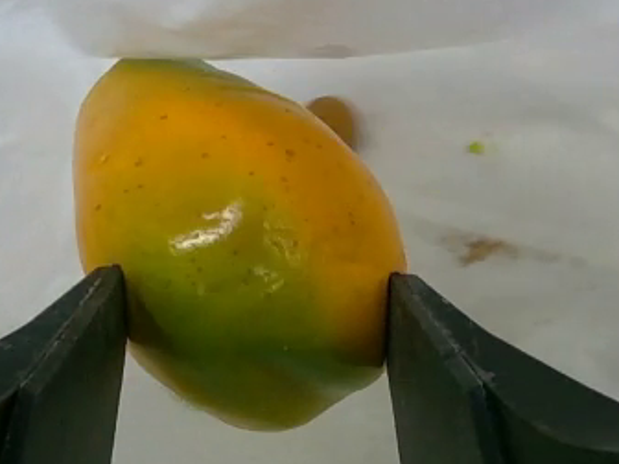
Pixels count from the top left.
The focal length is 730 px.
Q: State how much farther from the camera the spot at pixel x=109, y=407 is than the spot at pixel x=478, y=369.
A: 3.2 cm.
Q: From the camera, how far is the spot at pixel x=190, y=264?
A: 13.3 cm.
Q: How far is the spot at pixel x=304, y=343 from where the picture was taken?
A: 13.3 cm.
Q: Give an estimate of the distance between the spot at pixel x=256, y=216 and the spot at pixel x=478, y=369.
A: 5.4 cm.
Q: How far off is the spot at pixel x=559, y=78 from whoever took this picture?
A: 26.1 cm.
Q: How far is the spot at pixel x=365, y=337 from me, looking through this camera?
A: 13.9 cm.
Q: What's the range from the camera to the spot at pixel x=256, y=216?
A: 13.4 cm.
